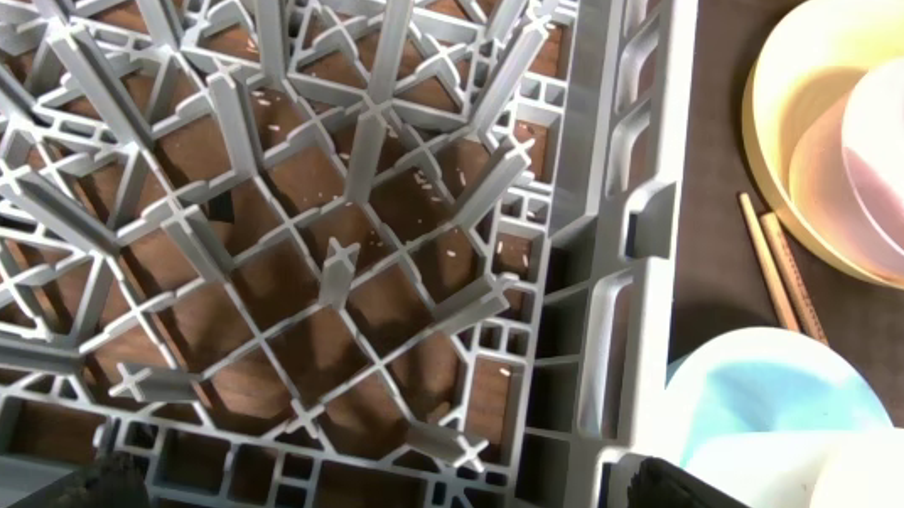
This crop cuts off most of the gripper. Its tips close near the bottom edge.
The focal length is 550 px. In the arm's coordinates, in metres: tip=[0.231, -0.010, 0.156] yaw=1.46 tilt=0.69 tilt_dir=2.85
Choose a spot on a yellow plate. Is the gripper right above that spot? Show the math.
Yellow plate: at (852, 27)
Where the gripper would land: (332, 440)
Gap right in the image ≈ 0.301 m
Gap up in the image ≈ 0.238 m
Image right, in the arm's axes = (cos(yaw), sin(yaw)) = (cos(1.46), sin(1.46)) = (0.111, 0.994)
Image up, in the arm's axes = (-sin(yaw), cos(yaw)) = (-0.994, 0.111)
Move = gap right * image right + gap up * image up = 0.301 * (0.111, 0.994) + 0.238 * (-0.994, 0.111) = (-0.203, 0.326) m
New position = tip + move = (0.231, -0.010) + (-0.203, 0.326) = (0.028, 0.316) m
Distance to move = sqrt((-0.203)^2 + 0.326^2) = 0.384 m
Lined up (within 0.02 m)? 0.384 >= 0.02, so no
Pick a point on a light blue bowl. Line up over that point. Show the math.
Light blue bowl: at (763, 382)
Where the gripper would land: (332, 440)
Gap right in the image ≈ 0.190 m
Gap up in the image ≈ 0.026 m
Image right, in the arm's axes = (cos(yaw), sin(yaw)) = (cos(1.46), sin(1.46)) = (0.111, 0.994)
Image up, in the arm's axes = (-sin(yaw), cos(yaw)) = (-0.994, 0.111)
Move = gap right * image right + gap up * image up = 0.190 * (0.111, 0.994) + 0.026 * (-0.994, 0.111) = (-0.005, 0.192) m
New position = tip + move = (0.231, -0.010) + (-0.005, 0.192) = (0.226, 0.182) m
Distance to move = sqrt((-0.005)^2 + 0.192^2) = 0.192 m
Lined up before the move (within 0.02 m)? 0.192 >= 0.02, so no
